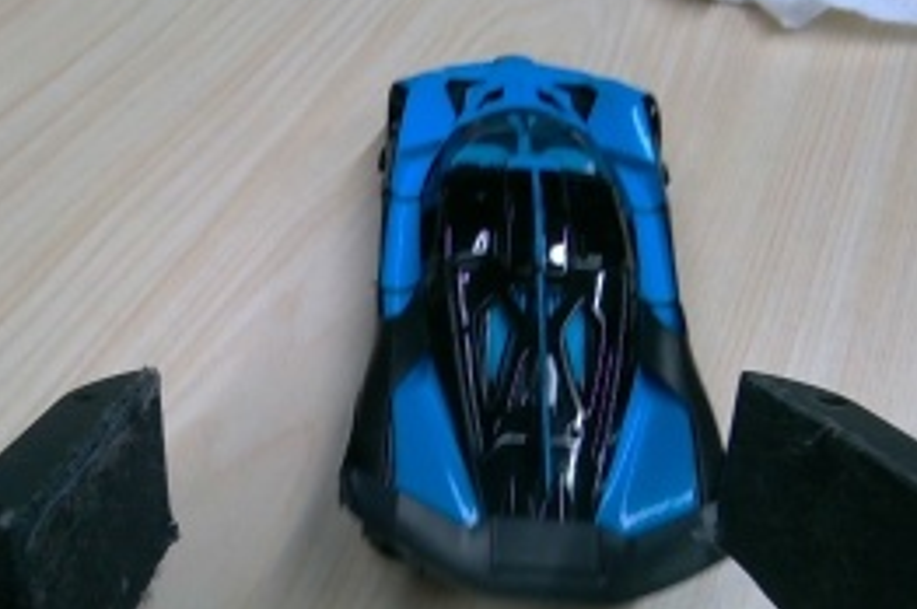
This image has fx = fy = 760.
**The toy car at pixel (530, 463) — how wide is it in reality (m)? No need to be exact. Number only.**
0.06

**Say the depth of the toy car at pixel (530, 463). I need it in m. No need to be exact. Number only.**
0.13

